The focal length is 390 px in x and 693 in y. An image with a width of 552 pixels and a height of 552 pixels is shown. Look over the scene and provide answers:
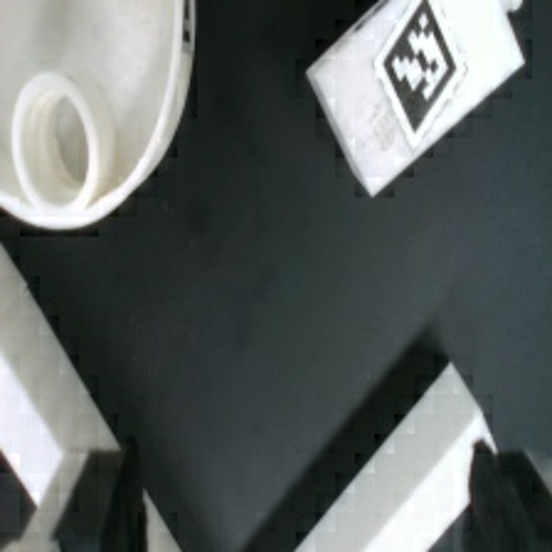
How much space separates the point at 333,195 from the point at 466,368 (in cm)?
8.9

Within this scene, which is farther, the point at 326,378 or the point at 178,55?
the point at 326,378

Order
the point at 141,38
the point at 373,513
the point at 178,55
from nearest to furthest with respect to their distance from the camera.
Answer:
the point at 178,55
the point at 141,38
the point at 373,513

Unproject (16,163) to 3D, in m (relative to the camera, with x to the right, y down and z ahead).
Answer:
(-0.103, -0.024, 0.152)

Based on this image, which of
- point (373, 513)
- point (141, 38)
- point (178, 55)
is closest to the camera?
point (178, 55)

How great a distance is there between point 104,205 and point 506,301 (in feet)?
0.63

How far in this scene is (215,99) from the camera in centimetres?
17.9

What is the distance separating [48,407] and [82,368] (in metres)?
0.03

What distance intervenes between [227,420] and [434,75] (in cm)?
13.5

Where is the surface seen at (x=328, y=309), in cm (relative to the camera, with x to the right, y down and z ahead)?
(2.5, 1.1, 19.8)

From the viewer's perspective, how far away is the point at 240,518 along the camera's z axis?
0.21 m

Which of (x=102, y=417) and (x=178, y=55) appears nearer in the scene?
(x=178, y=55)

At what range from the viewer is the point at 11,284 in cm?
17.7

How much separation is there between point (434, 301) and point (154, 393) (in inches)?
5.77

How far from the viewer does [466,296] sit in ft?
0.66

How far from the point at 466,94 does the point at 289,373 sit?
4.28 inches

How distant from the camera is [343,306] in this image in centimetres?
19.8

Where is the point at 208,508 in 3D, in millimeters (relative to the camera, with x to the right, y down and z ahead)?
(-39, 73, 213)

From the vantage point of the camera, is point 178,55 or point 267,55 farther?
point 267,55

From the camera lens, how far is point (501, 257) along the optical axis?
0.20 metres

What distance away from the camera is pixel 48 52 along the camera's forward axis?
0.554 ft

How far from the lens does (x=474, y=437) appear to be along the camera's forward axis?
0.18 meters

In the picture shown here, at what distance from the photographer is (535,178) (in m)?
0.19
